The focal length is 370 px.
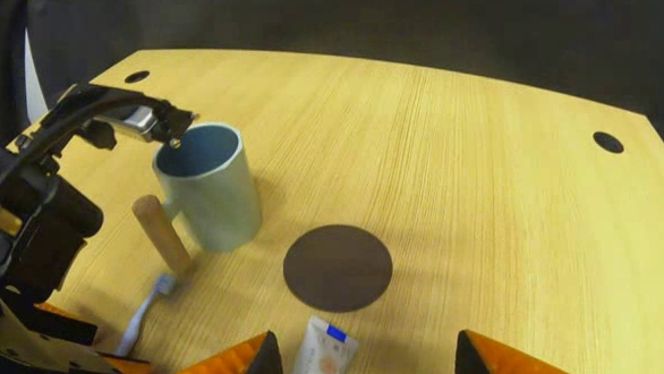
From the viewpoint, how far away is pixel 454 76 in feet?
1.882

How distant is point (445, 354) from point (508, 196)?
209mm

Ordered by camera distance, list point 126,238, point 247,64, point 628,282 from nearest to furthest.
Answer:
point 628,282 → point 126,238 → point 247,64

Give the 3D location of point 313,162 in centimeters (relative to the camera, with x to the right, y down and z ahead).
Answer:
(-2.2, -3.2, 41.8)

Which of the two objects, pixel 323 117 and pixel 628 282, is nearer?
pixel 628 282

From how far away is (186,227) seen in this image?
30.5 centimetres

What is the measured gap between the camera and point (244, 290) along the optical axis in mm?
293

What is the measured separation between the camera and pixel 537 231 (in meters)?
0.320

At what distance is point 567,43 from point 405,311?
19.59 inches

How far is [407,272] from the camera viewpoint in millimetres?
300

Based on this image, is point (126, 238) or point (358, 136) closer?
point (126, 238)

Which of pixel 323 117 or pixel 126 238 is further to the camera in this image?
pixel 323 117

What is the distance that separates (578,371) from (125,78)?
2.940 ft

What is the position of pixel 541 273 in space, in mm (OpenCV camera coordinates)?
(190, 91, 283)

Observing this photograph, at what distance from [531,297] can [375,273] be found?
14.1 cm

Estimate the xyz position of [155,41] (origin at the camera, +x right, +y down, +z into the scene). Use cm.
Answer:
(-41.6, -37.9, 70.9)

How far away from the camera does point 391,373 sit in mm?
231

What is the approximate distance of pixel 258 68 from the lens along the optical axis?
0.616 metres

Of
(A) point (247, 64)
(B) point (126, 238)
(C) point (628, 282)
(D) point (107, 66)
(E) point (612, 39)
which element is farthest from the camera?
(D) point (107, 66)

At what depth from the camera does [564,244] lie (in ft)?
0.997

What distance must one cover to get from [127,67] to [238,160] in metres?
0.654

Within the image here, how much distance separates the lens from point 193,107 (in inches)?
20.95

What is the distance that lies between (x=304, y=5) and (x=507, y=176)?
45.2 centimetres
